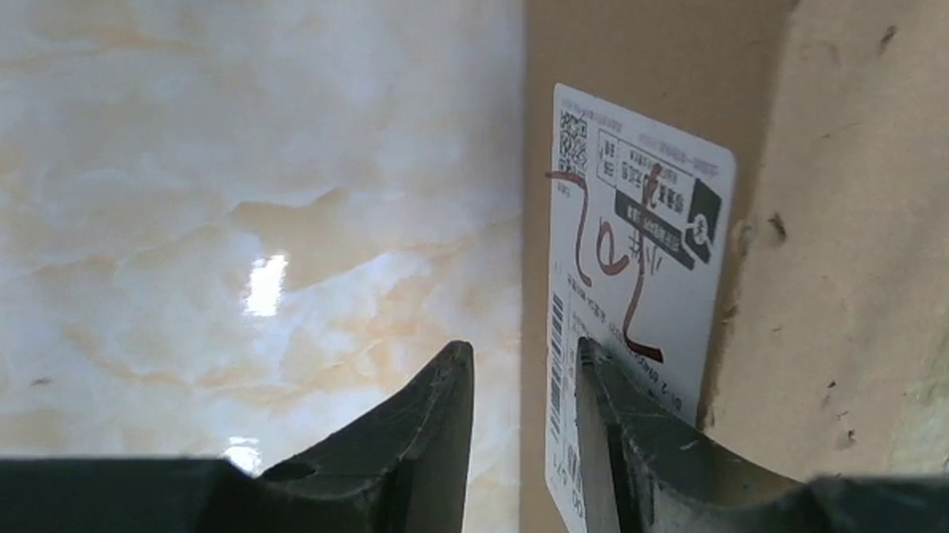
Keeping the gripper fixed, which way in the image must the box located at (803, 51) be moved to line up with it: left or right?
Answer:
Left.
Please state how far the white printed label located at (643, 190) has to travel left/right, up/down and forward/back, in directions relative to the camera, to get to the box located at (803, 51). Give it in cm. A rough figure will do.
Answer:
Right: 2 cm, up: 2 cm and back: 3 cm.
